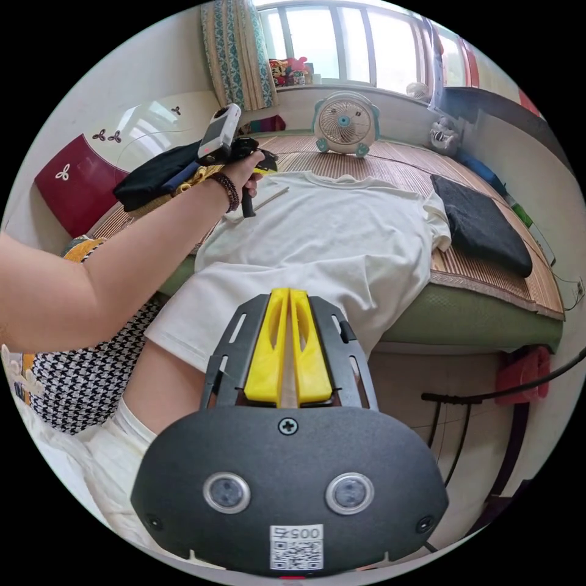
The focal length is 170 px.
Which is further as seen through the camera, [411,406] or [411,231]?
[411,406]

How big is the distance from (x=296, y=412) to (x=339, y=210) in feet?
1.310

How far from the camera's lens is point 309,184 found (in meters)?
0.431

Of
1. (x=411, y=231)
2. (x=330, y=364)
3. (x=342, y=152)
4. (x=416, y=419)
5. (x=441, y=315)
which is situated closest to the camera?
(x=330, y=364)

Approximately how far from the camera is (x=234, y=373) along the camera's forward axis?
0.064 metres

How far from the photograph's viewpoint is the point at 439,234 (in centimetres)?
27.2

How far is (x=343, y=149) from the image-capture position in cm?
56.1

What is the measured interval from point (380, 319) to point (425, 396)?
24.41 inches

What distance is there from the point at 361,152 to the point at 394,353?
0.869 m

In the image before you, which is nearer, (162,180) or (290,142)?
(162,180)

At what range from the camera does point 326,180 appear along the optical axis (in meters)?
0.434

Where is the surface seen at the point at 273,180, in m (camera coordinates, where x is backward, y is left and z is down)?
(-0.465, 0.067, -0.363)

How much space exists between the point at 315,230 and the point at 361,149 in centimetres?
56.8

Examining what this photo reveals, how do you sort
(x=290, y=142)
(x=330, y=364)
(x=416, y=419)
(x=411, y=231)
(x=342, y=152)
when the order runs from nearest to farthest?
(x=330, y=364) < (x=411, y=231) < (x=416, y=419) < (x=342, y=152) < (x=290, y=142)

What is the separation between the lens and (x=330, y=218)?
34.5 cm

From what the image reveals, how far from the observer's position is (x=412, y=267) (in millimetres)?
237

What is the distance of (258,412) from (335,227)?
1.132 feet

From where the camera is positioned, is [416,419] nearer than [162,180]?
No

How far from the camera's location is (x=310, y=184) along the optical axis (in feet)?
1.412

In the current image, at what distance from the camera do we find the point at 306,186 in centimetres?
42.7

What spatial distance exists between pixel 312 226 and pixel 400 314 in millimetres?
240

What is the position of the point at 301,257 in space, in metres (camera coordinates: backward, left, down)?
(-0.295, -0.012, -0.067)

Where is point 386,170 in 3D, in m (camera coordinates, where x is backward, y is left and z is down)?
(-0.482, -0.343, -0.467)
